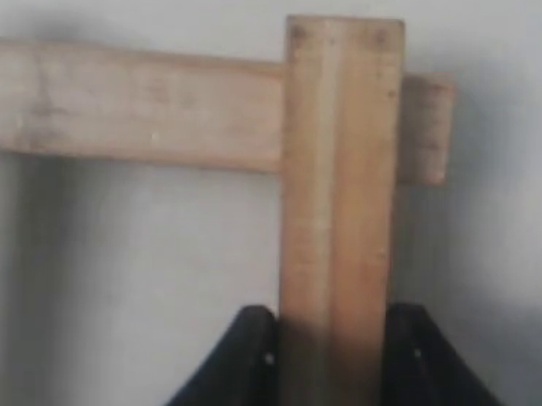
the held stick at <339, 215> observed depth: 101 millimetres.
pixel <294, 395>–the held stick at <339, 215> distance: 26 millimetres.
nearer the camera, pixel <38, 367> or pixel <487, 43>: Pixel <487, 43>.
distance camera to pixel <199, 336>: 149 millimetres.
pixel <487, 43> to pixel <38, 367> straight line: 111 millimetres.
